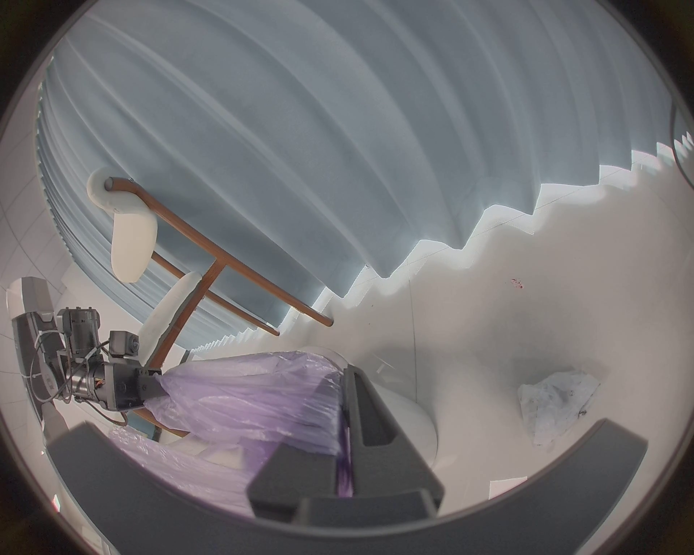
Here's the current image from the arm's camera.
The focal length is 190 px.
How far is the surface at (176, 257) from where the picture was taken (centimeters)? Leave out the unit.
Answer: 55.0
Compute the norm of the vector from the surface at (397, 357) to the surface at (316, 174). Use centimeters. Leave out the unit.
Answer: 42.8
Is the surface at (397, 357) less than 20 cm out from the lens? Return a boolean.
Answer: false
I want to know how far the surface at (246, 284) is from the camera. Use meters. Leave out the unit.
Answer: 0.714
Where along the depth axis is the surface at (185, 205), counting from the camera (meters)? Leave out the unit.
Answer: 0.444
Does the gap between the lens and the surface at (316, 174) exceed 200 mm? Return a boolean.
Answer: true
